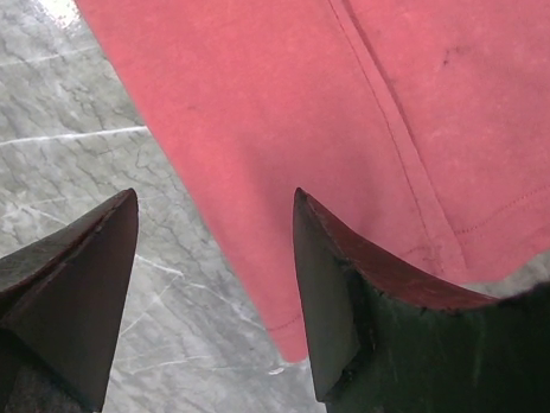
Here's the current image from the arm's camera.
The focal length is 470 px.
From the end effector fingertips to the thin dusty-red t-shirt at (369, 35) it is 12cm.
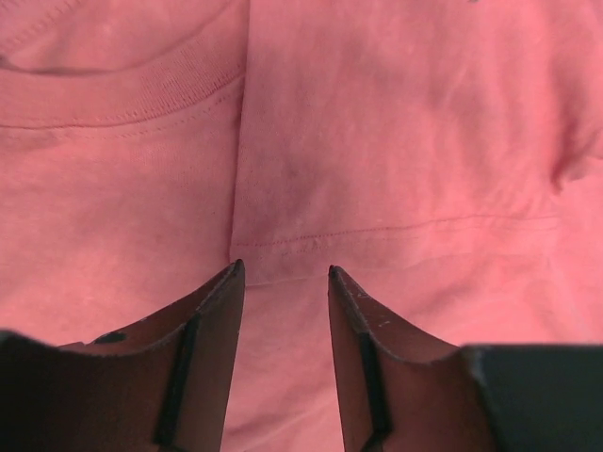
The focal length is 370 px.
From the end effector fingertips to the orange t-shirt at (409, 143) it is 9cm.
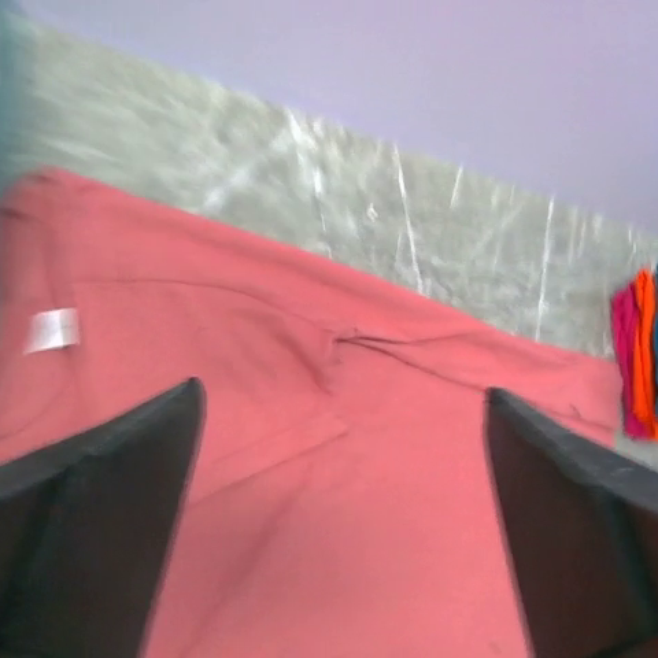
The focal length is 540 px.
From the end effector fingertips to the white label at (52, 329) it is 32cm.
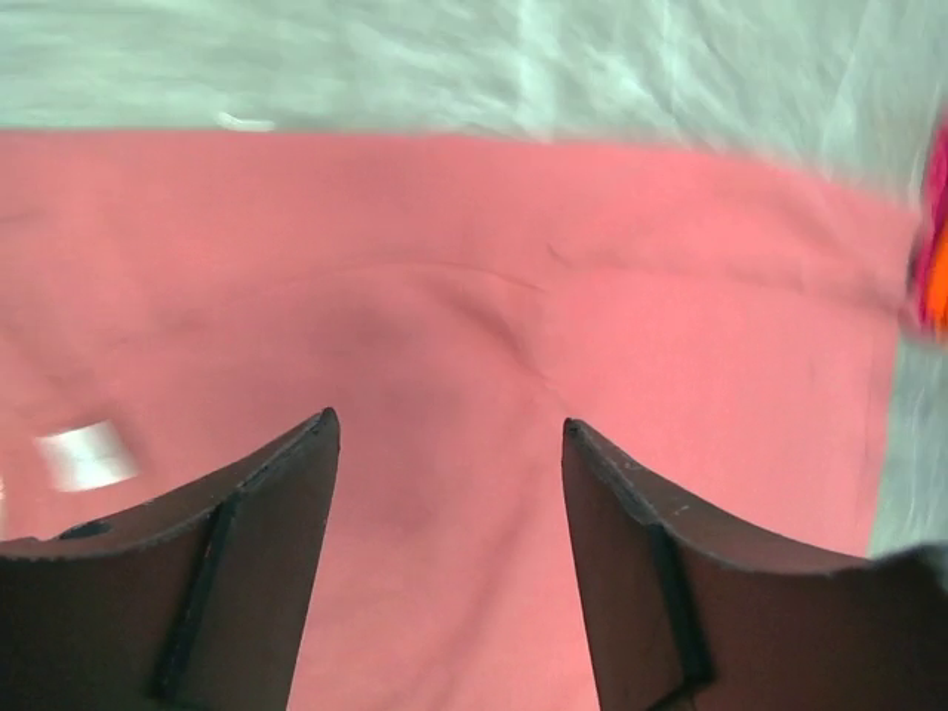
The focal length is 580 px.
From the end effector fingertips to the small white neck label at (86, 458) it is 17cm.
